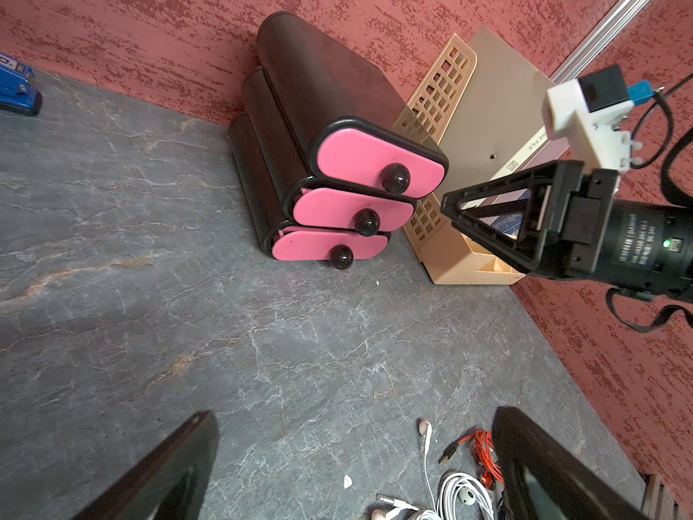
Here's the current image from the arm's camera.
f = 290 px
Q1. Is the surface at x=511, y=137 farther from the camera than the surface at x=191, y=238?
A1. Yes.

Q2. Distance between the surface at x=191, y=238 and the surface at x=102, y=271 please
Use centimetres. Answer in a sentence.
A2. The direct distance between the surface at x=191, y=238 and the surface at x=102, y=271 works out to 8.1 cm.

Q3. Give the depth of the surface at x=102, y=271 relative to the camera. Use centimetres. Answer in a sentence.
A3. The camera's distance to the surface at x=102, y=271 comes out to 25.2 cm.

Q4. How big is the depth gap between the surface at x=103, y=147 and the surface at x=222, y=446? Use centimetres. Answer in a sentence.
A4. Measured from the camera, the surface at x=103, y=147 sits behind the surface at x=222, y=446 by 9.8 cm.

Q5. How far away does the surface at x=583, y=151 sit from the point where this was shot? Use centimetres. Answer in a sentence.
A5. Seen from the camera, the surface at x=583, y=151 lies at a depth of 21.1 cm.

